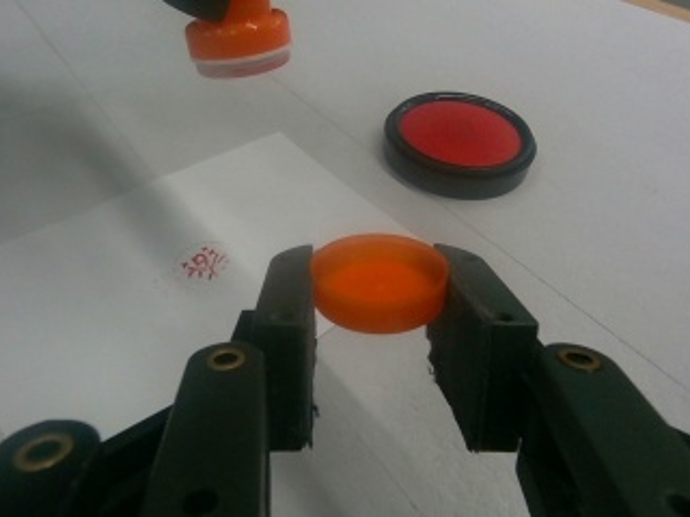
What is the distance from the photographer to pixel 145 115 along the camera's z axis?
23.4 centimetres

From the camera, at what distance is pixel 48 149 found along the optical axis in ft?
0.693

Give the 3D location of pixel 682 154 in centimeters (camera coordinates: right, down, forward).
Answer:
(16.6, -5.2, 23.4)

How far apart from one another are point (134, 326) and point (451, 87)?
0.696 ft

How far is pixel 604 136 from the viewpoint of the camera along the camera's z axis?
242mm

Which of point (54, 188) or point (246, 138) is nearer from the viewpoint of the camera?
point (54, 188)

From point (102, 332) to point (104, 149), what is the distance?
0.340ft

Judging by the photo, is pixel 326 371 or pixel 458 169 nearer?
pixel 326 371

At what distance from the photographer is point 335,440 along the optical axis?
5.18 inches

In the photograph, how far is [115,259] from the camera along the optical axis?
0.559ft

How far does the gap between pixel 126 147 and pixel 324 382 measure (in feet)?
0.492

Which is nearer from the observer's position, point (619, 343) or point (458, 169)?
point (619, 343)

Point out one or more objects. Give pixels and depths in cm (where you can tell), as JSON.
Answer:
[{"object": "stamp", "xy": [238, 42]}, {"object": "white paper sheet", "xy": [91, 313], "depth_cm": 15.4}]

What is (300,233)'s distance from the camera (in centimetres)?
18.4

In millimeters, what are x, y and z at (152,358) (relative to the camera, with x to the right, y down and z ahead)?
(-61, 31, 145)

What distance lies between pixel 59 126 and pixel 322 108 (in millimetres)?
130

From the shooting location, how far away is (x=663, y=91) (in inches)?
10.90

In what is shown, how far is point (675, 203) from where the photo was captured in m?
0.209
